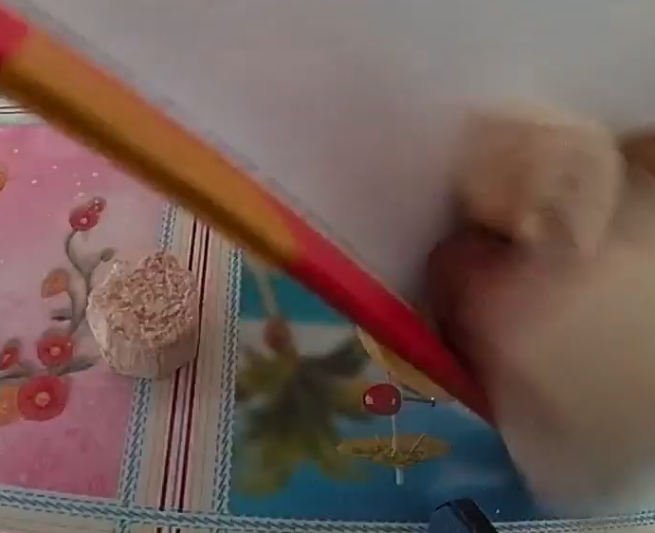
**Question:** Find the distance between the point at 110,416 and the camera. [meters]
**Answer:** Approximately 0.116 meters.

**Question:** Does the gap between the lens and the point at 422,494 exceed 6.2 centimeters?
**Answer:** Yep.

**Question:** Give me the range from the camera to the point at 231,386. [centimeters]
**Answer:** It's roughly 12.8 centimeters from the lens.

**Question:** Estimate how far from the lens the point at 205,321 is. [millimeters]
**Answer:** The depth is 138 millimeters.

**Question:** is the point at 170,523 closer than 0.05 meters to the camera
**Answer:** Nope.

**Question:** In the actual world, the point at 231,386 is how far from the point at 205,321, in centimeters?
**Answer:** I'd say 1.9 centimeters.

